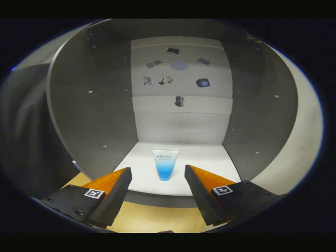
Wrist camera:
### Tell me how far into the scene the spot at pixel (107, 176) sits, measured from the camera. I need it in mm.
104

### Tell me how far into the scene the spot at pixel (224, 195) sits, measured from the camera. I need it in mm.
67

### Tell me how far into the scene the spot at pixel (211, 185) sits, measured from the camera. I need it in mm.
93

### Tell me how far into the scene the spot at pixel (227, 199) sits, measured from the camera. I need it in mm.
61

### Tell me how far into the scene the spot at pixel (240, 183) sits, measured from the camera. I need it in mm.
79

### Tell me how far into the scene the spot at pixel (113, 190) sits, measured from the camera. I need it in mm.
81

